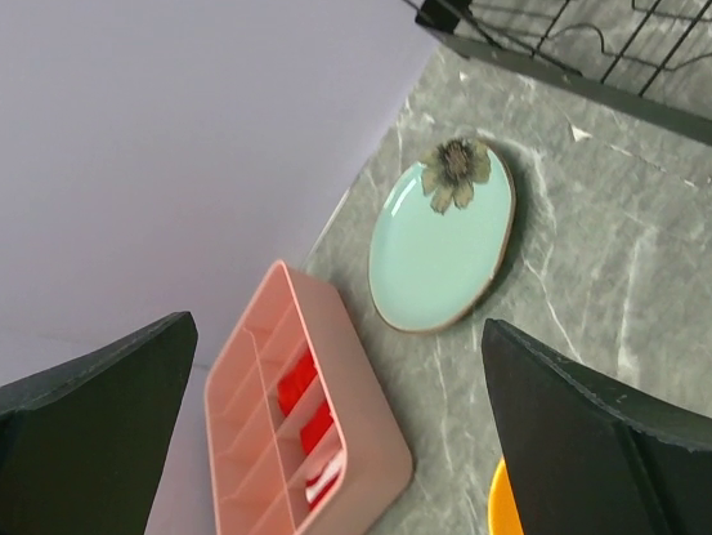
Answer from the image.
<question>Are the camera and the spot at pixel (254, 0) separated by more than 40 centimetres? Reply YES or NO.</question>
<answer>YES</answer>
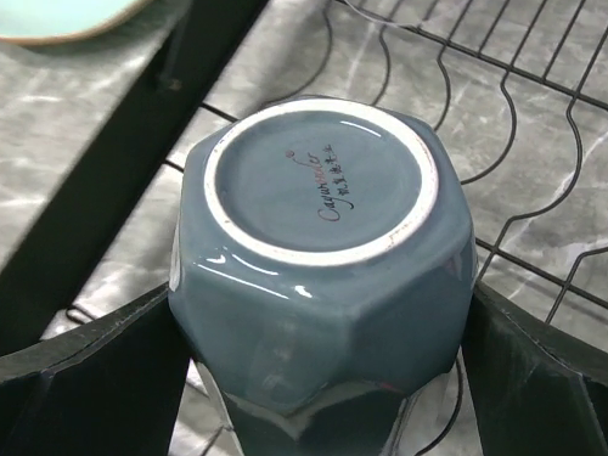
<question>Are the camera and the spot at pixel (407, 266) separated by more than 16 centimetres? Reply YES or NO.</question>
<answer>NO</answer>
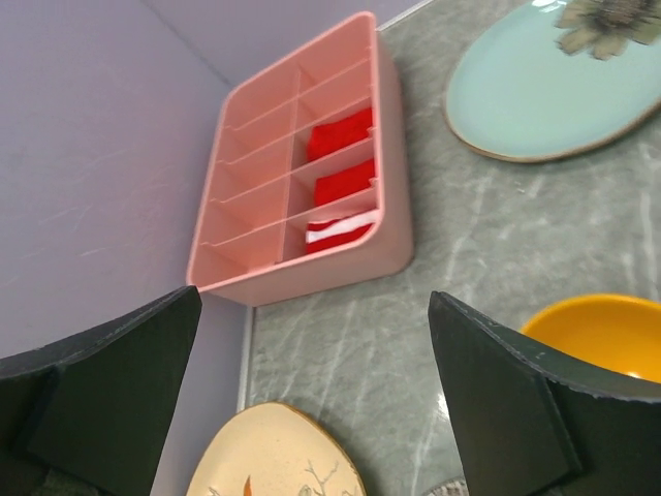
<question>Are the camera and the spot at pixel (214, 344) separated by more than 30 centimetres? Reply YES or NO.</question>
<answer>YES</answer>
